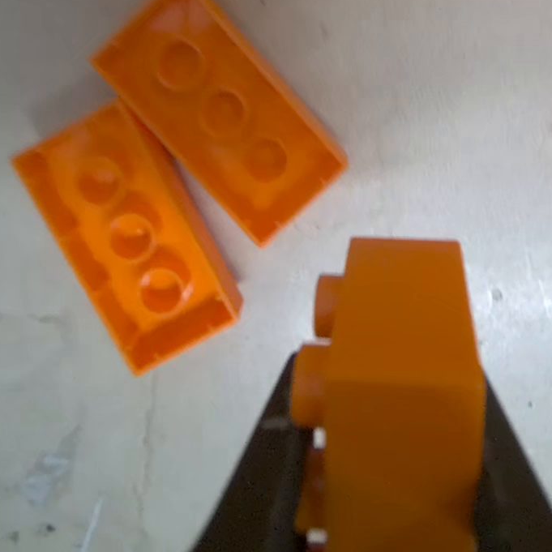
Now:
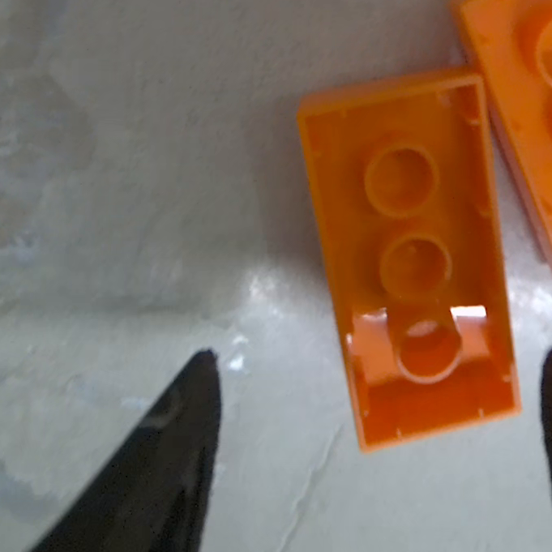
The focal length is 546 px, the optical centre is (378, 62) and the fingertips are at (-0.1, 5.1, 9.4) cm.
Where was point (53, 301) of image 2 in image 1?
out of view
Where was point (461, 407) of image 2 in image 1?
[196, 327]
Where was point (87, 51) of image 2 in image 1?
out of view
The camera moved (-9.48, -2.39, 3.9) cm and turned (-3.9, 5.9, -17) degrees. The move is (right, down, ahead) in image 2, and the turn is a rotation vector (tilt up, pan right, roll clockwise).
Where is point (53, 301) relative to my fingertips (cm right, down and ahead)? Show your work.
Match in image 1: out of view, so can't triangulate
Depth ~ 10.5 cm
Right of the camera ~ -6.2 cm
Down from the camera ~ 4.3 cm
From the fingertips = (right, down, depth) - fingertips = (-6.2, 4.3, 10.5) - (-0.1, 5.1, 9.4) = (-6.1, -0.8, 1.1) cm
If I closed now, would that point be between the fingertips? no
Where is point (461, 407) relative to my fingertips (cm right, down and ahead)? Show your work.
Match in image 1: (196, 327)
Lens distortion: small
With the camera's turn undone = (196, 327) rotated by (3.9, -5.9, 17) degrees = (71, 221)
Parallax in x = 71 - 461 = -390 px
Pixels from centre = 71 - 378 = -307 px
Depth = (focal length * move right - pixels from centre * move ahead) / parallax = (546 * (-9.48) - (-307) * 3.9) / (-390) = (-5176.08 - (-1197.3)) / (-390) = -3978.78 / (-390) = 10.2 cm
Right of the camera ~ 1.6 cm
Down from the camera ~ 6.1 cm
From the fingertips = (right, down, depth) - fingertips = (1.6, 6.1, 10.2) - (-0.1, 5.1, 9.4) = (1.7, 1.0, 0.8) cm
If I closed now, would that point be between the fingertips? maybe
